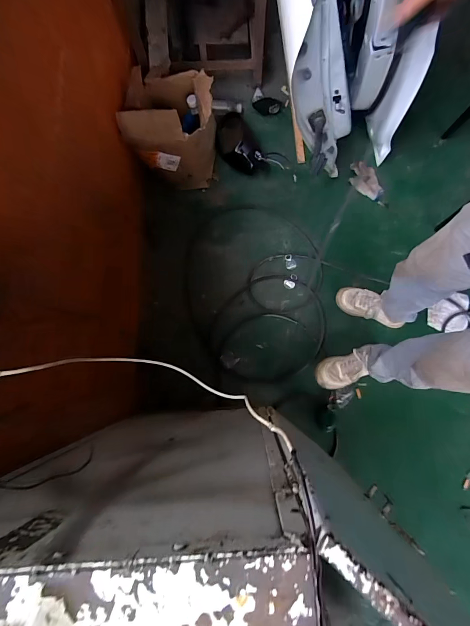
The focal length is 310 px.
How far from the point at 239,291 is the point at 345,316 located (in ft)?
1.328

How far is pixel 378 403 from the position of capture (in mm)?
1119

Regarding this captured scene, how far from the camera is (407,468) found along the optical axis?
1.093 m

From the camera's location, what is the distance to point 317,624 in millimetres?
253

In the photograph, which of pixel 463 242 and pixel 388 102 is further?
pixel 388 102

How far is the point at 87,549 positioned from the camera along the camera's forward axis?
0.939 ft

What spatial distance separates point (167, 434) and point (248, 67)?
1418 millimetres

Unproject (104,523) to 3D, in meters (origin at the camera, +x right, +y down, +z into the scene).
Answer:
(-0.127, 0.206, 0.337)

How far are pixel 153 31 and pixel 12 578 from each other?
160.4 centimetres

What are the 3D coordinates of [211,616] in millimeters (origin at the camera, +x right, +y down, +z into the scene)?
(-15, 225, 255)

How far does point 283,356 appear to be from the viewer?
3.720ft

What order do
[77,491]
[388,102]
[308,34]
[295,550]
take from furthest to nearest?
[388,102], [308,34], [77,491], [295,550]

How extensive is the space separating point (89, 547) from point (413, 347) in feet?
2.525

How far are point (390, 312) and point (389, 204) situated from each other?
0.507 meters

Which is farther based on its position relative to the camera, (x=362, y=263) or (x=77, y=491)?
(x=362, y=263)

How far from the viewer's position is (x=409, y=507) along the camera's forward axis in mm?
1060

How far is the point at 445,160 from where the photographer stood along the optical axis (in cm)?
123.0

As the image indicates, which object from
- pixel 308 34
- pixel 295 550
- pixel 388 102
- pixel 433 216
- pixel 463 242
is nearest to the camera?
pixel 295 550

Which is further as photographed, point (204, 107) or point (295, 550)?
point (204, 107)

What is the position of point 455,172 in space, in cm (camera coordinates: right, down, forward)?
(94.4, -60.5, 122.5)

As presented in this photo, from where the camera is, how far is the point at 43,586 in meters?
0.265

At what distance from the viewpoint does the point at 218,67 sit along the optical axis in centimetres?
123.8

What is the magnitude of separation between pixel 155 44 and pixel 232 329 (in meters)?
1.172
